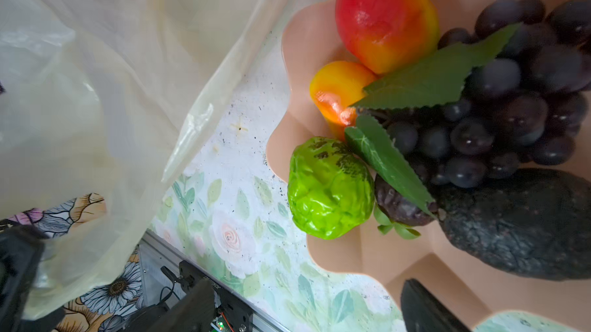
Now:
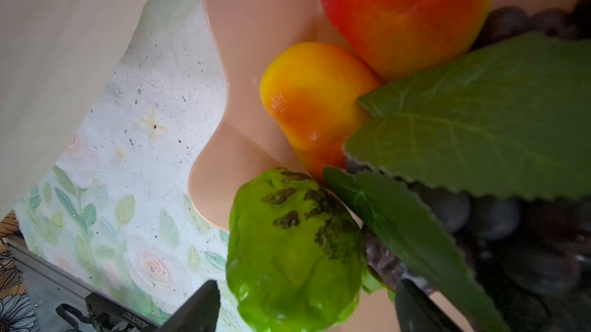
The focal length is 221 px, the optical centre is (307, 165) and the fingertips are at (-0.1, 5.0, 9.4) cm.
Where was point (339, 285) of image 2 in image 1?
[350, 190]
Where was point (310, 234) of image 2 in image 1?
[334, 161]
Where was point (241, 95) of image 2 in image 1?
[298, 96]
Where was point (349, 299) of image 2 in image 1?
[356, 200]
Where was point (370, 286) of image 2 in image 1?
[382, 222]
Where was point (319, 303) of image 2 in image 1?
[337, 196]
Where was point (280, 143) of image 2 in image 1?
[321, 126]
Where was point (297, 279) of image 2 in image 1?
[326, 183]
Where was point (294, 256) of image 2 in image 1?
[325, 172]
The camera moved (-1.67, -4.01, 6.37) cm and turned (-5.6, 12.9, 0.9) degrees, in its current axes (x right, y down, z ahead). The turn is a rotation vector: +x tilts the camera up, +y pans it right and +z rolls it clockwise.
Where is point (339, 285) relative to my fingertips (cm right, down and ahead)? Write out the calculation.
In image 1: (350, 190)
Lens distortion: small
Corrected for the turn = (350, 190) rotated by (5.6, -12.9, -0.9) degrees = (300, 168)
Parallax in y = 168 − 285 = -117 px
Pixels from centre = 168 − 165 = 3 px
Depth = (focal length × move down − pixels from centre × move ahead) ÷ parallax = (221 × (-4.01) − 3 × 6.37) ÷ (-117) = (-886.21 − 19.11) ÷ (-117) = -905.32 ÷ (-117) = 7.7 cm
Right of the camera ≈ 1.1 cm
Down from the camera ≈ 3.9 cm
From the fingertips = (right, down, depth) − fingertips = (1.1, 3.9, 7.7) − (-0.1, 5.0, 9.4) = (1.2, -1.1, -1.7) cm
Between the fingers? maybe
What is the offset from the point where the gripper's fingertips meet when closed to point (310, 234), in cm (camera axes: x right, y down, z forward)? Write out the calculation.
In image 1: (334, 161)
Lens distortion: small
Corrected for the turn = (334, 161) rotated by (5.6, -12.9, -0.9) degrees = (284, 139)
Parallax in y = 139 − 234 = -95 px
Pixels from centre = 139 − 165 = -26 px
Depth = (focal length × move down − pixels from centre × move ahead) ÷ parallax = (221 × (-4.01) − (-26) × 6.37) ÷ (-95) = (-886.21 − (-165.62)) ÷ (-95) = -720.59 ÷ (-95) = 7.6 cm
Right of the camera ≈ 0.1 cm
Down from the camera ≈ 2.2 cm
From the fingertips = (right, down, depth) − fingertips = (0.1, 2.2, 7.6) − (-0.1, 5.0, 9.4) = (0.2, -2.8, -1.8) cm
Between the fingers? no
